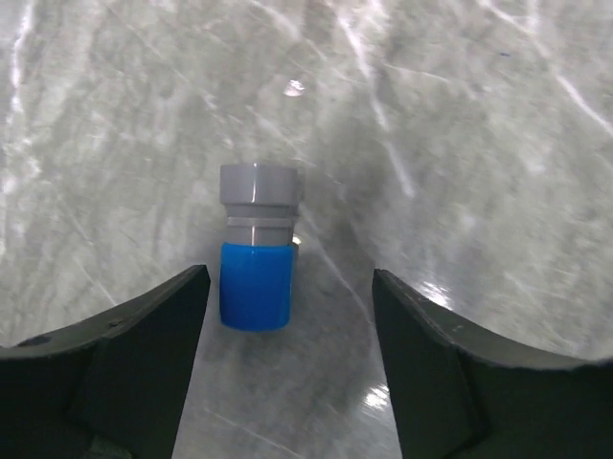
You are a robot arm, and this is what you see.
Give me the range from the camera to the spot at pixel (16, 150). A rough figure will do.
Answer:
It's roughly 6 in from the lens.
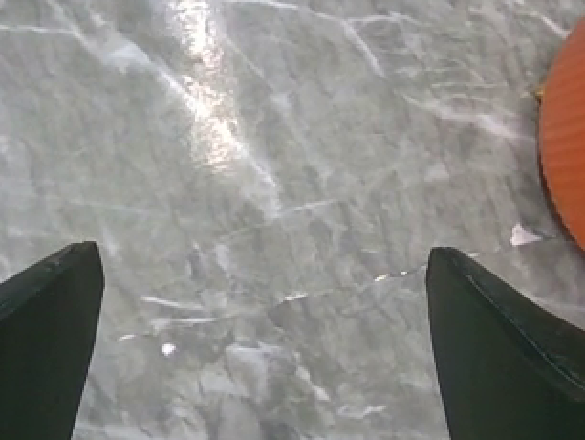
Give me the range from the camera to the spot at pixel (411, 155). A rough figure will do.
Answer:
It's roughly 13 in from the lens.
